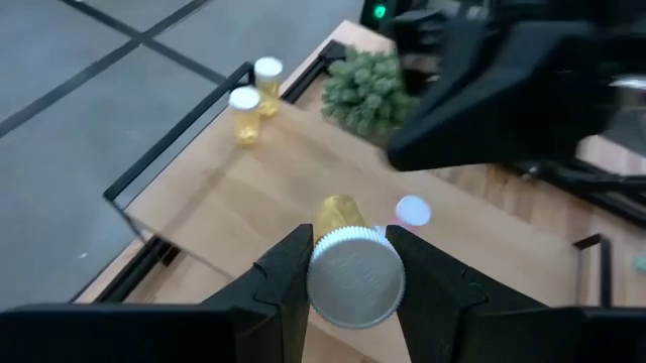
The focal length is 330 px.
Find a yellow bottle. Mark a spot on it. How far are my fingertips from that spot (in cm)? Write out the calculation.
Where the fingertips would meet: at (355, 241), depth ≈ 11.0 cm
Yellow bottle: at (267, 67), depth ≈ 31.7 cm
Ahead = object depth - fingertip depth = 31.7 - 11.0 = 20.7 cm
Right of the fingertips ≈ -6.5 cm
Down from the fingertips ≈ -13.3 cm
Distance = √(ahead² + right² + down²) = √(20.7² + (-6.5)² + (-13.3)²) = 25.4 cm
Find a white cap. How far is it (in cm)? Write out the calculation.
Location: (355, 273)
Edge pixels: (355, 227), (355, 328)
Apparent size = 328 - 227 = 101 px
True size ≈ 2.6 cm
Distance = focal length × true size / apparent size = 330 × 2.6 / 101 = 8.5 cm
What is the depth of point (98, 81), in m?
1.58
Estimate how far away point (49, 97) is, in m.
1.49
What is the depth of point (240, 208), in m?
0.30
